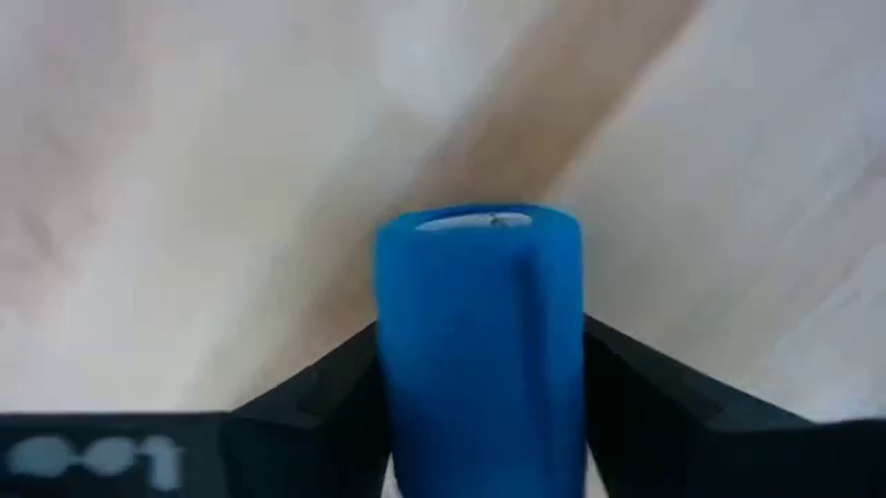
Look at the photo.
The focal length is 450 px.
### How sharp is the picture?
The picture is quite blurry, with little fine detail visible, especially in the background.

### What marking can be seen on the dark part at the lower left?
There are pale, blurry rounded shapes in a row, with something like a number 1 at the end.

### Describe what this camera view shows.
A bright blue, roughly cylindrical object stands at the bottom centre, between two black gripper fingers. Behind it is a pale, blurry surface with a brownish diagonal band across it.

